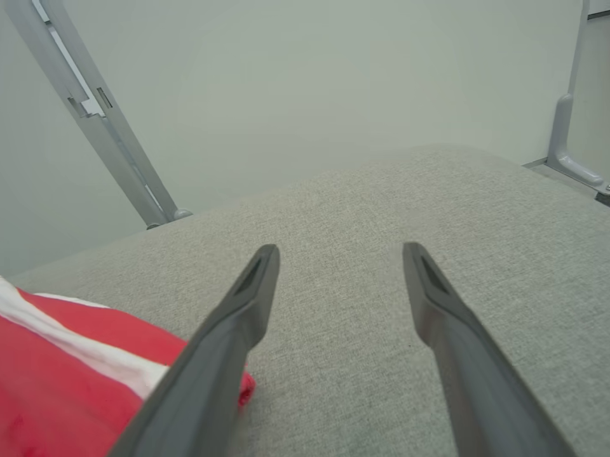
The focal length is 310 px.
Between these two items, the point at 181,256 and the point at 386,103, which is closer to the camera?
the point at 181,256

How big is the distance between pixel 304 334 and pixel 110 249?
0.929 feet

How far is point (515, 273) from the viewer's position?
0.628 feet

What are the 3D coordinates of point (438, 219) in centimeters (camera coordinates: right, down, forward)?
(11.1, -0.7, 25.2)

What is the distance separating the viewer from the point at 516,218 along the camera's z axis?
0.23m

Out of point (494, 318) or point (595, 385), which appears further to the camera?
point (494, 318)

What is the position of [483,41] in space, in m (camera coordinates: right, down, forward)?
(0.371, -0.391, 0.614)

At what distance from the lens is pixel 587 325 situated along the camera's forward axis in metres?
0.15

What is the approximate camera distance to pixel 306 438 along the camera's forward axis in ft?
0.48

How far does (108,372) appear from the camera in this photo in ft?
0.66

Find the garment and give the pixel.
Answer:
[18,369]

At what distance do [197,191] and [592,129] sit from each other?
1288mm

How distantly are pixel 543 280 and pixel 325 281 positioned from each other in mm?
140

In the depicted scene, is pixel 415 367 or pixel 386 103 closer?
pixel 415 367

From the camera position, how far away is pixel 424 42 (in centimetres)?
59.8

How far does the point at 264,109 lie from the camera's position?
2.029ft

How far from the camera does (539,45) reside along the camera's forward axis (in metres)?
0.63

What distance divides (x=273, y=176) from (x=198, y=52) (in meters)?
0.27
